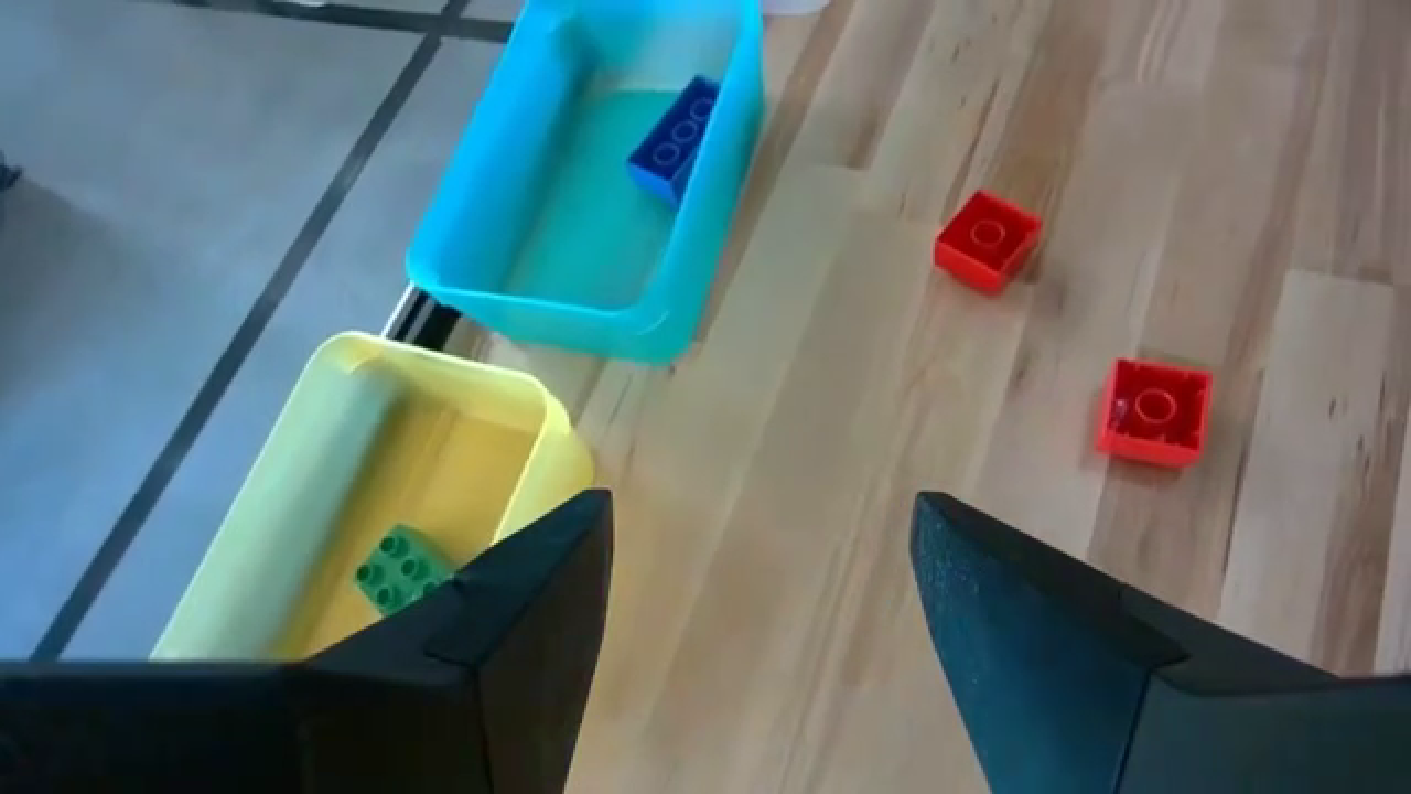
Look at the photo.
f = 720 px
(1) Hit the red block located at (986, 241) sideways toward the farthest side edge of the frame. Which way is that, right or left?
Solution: left
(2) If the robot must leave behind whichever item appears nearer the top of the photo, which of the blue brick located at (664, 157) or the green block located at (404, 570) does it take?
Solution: the green block
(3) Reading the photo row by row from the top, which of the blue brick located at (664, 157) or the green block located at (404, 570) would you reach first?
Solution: the blue brick
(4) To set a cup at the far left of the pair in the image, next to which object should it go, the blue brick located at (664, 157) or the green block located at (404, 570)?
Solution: the green block
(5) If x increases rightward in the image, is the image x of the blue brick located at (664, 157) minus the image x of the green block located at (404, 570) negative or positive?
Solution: positive
